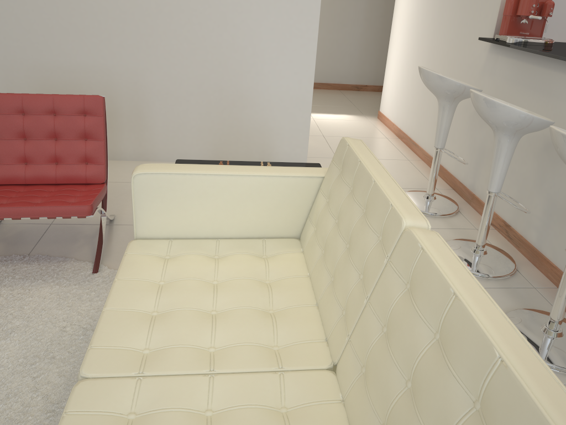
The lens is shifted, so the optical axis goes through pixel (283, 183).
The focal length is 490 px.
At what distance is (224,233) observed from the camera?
6.91 ft

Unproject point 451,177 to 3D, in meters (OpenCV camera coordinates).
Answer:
(1.40, -0.05, 4.06)

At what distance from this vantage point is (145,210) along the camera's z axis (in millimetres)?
2030

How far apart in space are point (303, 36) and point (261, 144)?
962 mm

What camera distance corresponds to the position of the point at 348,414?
4.14ft

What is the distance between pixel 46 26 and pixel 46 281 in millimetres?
2154

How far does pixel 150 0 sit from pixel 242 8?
27.5 inches

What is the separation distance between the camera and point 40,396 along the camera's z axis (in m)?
1.80

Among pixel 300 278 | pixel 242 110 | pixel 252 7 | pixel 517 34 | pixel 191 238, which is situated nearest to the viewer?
pixel 300 278

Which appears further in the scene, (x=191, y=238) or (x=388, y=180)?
(x=191, y=238)

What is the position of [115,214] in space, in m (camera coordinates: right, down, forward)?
(-1.10, 0.21, 3.21)

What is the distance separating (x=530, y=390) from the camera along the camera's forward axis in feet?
2.46

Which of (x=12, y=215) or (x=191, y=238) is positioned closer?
(x=191, y=238)

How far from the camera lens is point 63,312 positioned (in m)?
2.25

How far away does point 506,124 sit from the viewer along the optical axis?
2505 mm

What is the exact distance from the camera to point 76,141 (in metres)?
2.79

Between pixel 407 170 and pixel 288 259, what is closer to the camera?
pixel 288 259

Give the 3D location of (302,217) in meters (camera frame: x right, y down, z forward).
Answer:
(0.08, 0.15, 2.11)

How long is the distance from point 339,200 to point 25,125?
193 centimetres

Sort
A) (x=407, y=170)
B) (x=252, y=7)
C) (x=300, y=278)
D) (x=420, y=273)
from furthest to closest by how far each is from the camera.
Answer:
(x=407, y=170) → (x=252, y=7) → (x=300, y=278) → (x=420, y=273)

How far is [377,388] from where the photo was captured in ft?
3.81

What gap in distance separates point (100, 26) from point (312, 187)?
8.36ft

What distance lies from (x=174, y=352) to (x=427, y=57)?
3977 mm
